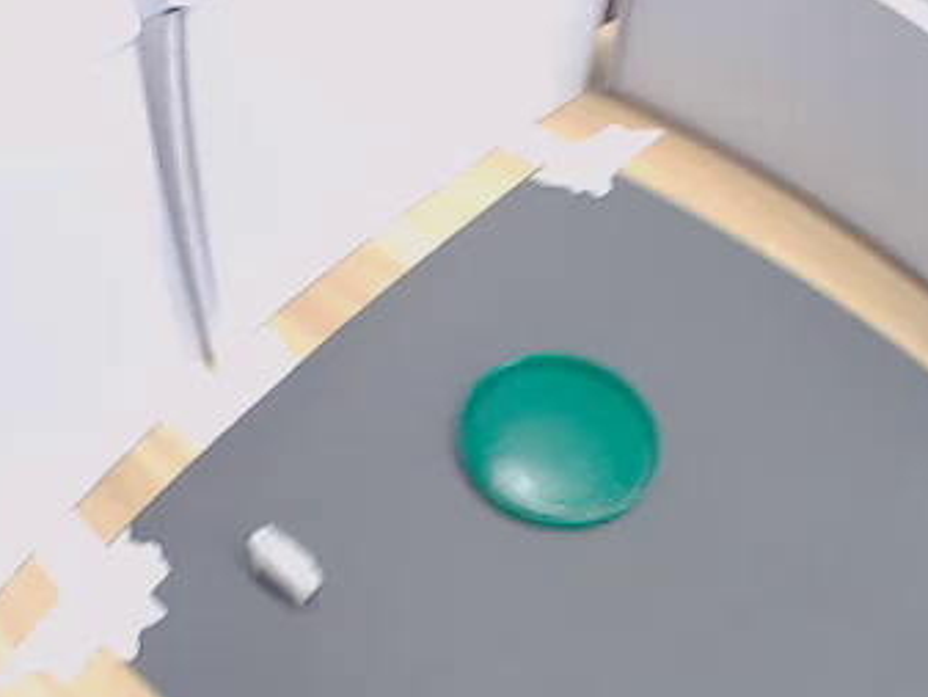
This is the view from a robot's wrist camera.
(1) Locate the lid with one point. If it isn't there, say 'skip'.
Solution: (563, 442)
